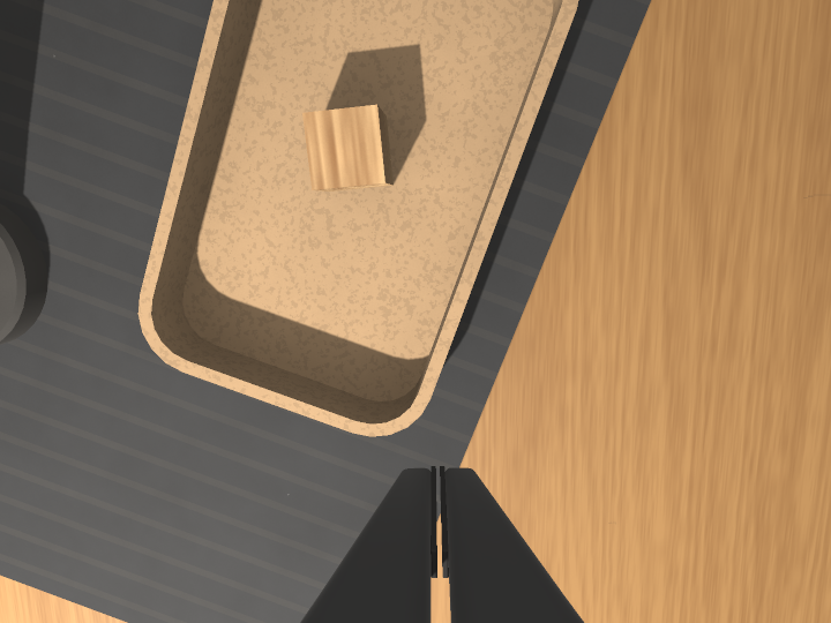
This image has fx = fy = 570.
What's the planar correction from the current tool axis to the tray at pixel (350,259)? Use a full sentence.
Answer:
To aim the arm at the tray at pixel (350,259), jog it 5 centimeters left and 3 centimeters up.
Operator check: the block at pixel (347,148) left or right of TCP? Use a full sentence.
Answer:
Relative to the end effector, the block at pixel (347,148) falls on the left.
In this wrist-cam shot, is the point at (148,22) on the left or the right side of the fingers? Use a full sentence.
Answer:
Aligning the TCP with the point at (148,22) requires a shift to the left.
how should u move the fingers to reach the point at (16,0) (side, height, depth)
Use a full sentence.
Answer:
Getting the fingertips onto the point at (16,0) requires moving 22 centimeters left, 17 centimeters up and 20 centimeters forward.
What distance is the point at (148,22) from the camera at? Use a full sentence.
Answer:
From the viewpoint of this photo, the point at (148,22) is 30 centimeters away.
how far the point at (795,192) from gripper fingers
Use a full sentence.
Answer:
The gap from the gripper tips to the point at (795,192) is around 27 centimeters.
